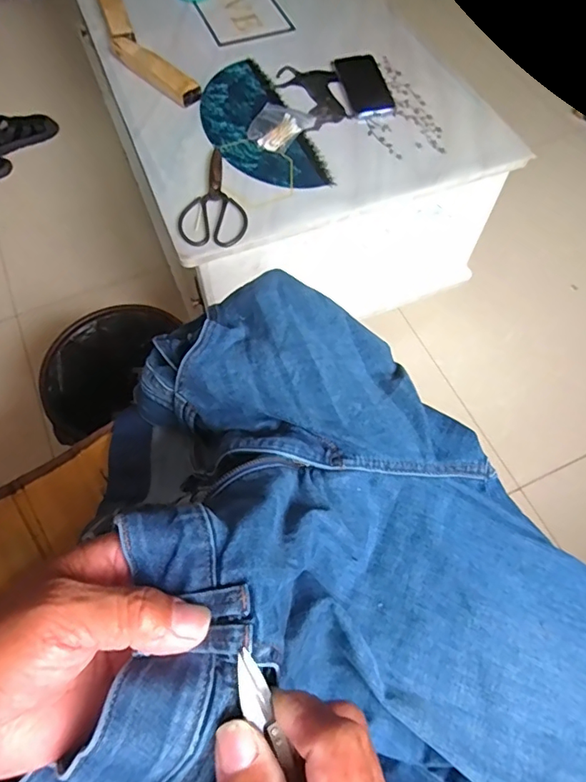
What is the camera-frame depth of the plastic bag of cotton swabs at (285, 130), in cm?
83.7
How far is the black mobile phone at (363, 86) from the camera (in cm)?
88.7
